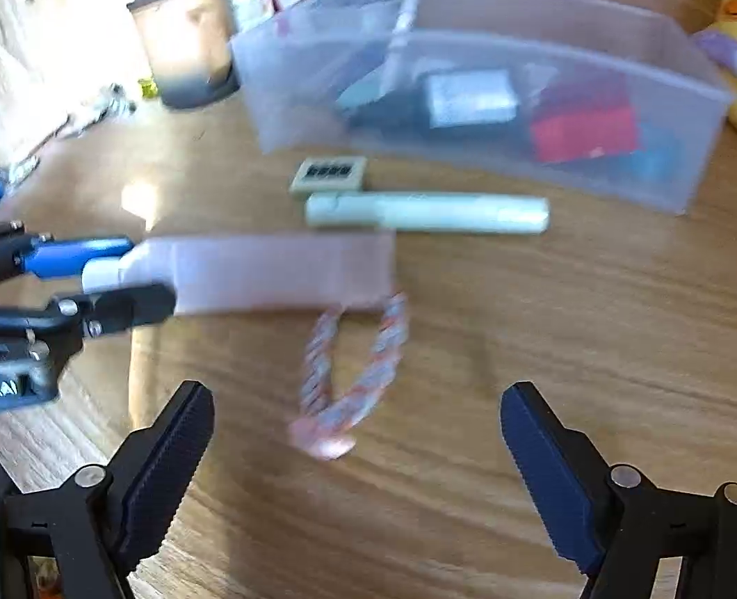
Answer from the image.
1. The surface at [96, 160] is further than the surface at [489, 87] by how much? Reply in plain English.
It's 4.9 in deeper.
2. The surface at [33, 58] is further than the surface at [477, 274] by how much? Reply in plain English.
It's 5.6 in deeper.
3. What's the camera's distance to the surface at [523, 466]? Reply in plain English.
Looks like 3.7 in.
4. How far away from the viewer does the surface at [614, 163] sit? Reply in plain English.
That's 6.9 in.
